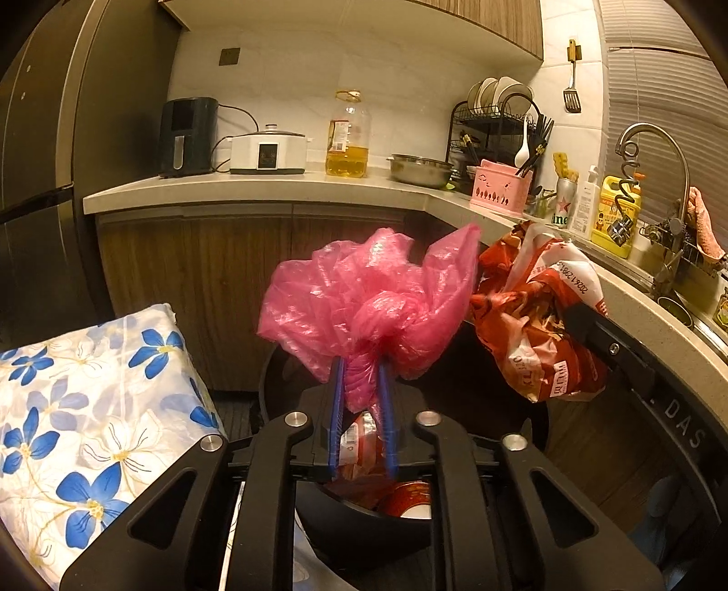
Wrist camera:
The point at (330,277) is at a depth of 12 cm.
The point at (407,533) lies at a distance from the point at (381,143) of about 127 cm.
The depth of the point at (151,408) is 20 cm.
The point at (381,143) appears at a camera distance of 109 cm.
distance from the point at (314,209) to the point at (330,277) is roughly 58 cm
The distance between the lens and the point at (314,209) is 66 cm.
In camera coordinates, the point at (518,399) has a depth of 21 cm.
